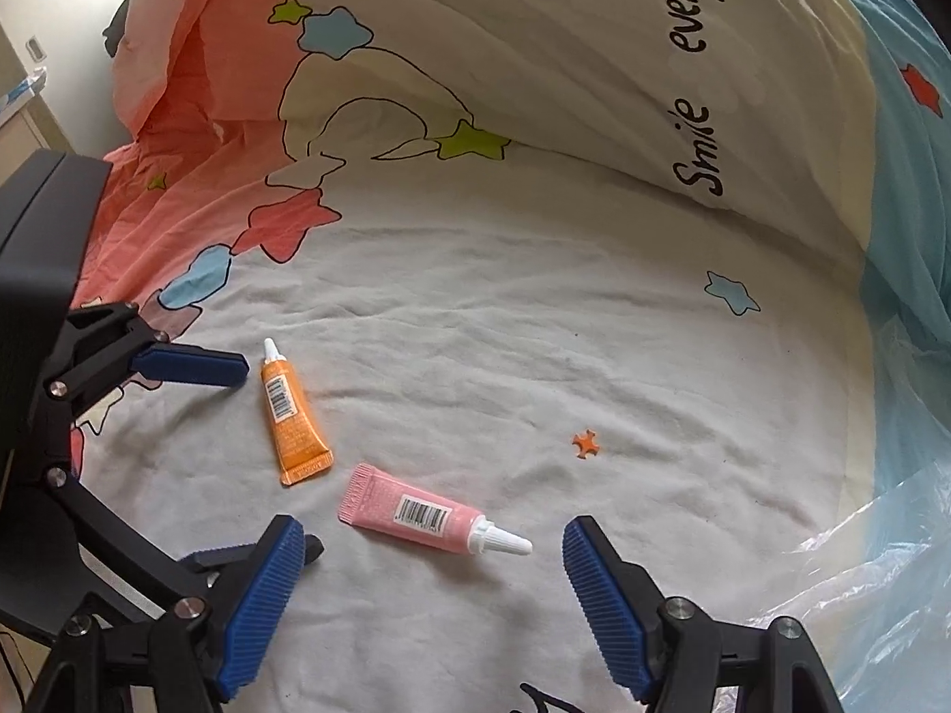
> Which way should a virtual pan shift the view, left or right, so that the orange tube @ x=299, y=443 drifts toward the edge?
right
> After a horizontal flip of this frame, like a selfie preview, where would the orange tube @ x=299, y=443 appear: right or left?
right
